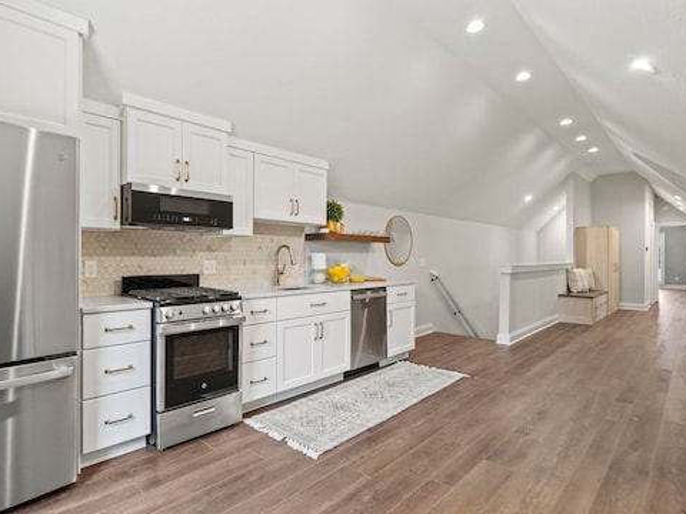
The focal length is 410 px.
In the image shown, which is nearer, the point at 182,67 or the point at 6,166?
the point at 6,166

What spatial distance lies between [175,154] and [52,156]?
1.02 meters

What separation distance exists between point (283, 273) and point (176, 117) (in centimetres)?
185

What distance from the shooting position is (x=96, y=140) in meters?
2.50

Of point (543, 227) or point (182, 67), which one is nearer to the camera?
point (182, 67)

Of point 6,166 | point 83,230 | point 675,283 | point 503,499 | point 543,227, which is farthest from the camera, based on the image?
point 675,283

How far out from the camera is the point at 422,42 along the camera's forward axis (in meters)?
3.75

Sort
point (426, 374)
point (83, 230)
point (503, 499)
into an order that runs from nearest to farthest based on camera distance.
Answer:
point (503, 499) → point (83, 230) → point (426, 374)

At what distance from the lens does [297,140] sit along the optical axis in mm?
3874

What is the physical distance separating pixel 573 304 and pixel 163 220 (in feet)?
24.1

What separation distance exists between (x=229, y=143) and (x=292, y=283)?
1582 millimetres

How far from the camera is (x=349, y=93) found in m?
3.78

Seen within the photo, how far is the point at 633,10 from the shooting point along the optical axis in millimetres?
2204

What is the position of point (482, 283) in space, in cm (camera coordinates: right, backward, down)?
(261, -807, 50)

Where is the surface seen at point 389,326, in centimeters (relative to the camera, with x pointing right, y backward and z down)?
(48, -442, 74)

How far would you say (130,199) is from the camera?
2.54 metres

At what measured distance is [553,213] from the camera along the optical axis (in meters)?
11.2

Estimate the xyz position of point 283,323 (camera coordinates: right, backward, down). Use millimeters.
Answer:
(-490, -3259, 537)

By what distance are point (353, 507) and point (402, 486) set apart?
13.3 inches

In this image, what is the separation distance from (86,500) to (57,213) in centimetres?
143

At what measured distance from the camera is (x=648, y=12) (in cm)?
214

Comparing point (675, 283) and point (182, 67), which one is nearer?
point (182, 67)

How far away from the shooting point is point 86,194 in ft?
8.00
